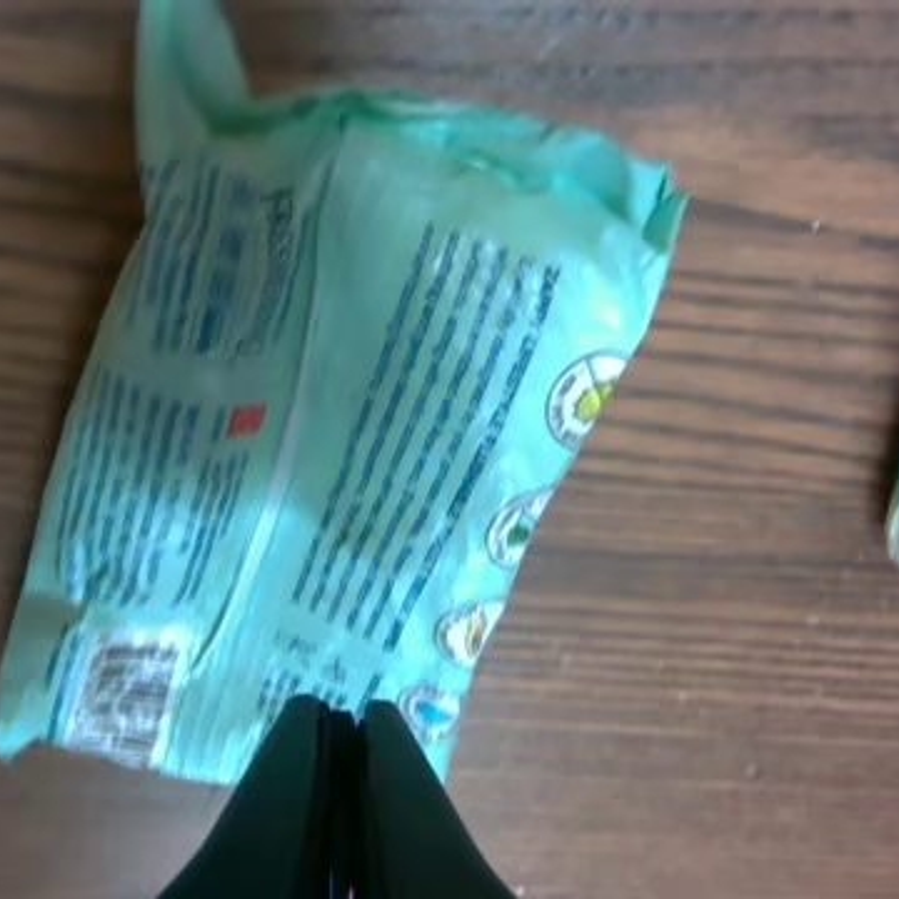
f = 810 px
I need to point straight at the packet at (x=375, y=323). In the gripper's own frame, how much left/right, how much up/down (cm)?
Move 0.5 cm right and 4.4 cm up.
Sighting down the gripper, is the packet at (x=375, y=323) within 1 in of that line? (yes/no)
no
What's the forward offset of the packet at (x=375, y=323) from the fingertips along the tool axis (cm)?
Estimated 2.1 cm.
